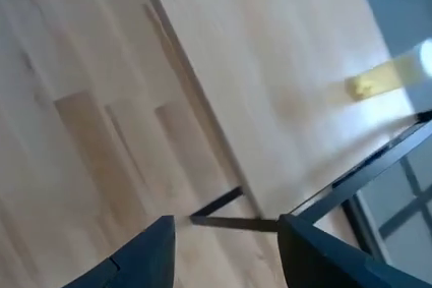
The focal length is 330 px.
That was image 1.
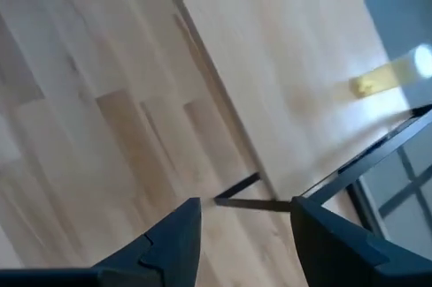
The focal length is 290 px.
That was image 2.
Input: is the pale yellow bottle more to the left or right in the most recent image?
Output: right
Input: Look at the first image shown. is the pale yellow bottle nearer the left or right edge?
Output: right
